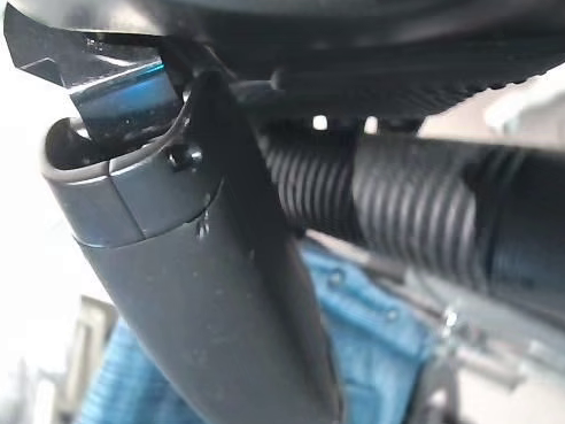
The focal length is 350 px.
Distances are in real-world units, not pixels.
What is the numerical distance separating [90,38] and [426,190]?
2.58 inches

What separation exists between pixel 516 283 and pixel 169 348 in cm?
7.0

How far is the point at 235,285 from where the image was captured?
2.41 inches

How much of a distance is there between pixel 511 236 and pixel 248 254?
0.165ft

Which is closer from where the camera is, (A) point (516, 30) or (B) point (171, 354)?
(A) point (516, 30)

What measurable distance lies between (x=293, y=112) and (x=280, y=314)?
4.1 centimetres

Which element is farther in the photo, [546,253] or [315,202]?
[315,202]

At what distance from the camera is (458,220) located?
2.71 inches

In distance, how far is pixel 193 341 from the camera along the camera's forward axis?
2.58 inches

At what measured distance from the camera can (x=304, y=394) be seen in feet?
0.25

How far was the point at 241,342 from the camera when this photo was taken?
66 mm

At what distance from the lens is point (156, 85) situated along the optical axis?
0.05 m

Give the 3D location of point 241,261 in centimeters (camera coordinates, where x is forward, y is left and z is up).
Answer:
(6.0, 0.7, -0.9)

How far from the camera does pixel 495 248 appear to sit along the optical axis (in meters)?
0.07

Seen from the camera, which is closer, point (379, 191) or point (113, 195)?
point (113, 195)

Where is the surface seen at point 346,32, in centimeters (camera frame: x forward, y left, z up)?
(4.7, -0.9, 2.4)

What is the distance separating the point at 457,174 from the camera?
0.07 m

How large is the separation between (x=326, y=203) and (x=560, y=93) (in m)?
0.90

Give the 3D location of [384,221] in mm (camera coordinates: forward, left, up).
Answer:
(79, -24, -2)

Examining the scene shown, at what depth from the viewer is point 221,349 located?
0.218 ft
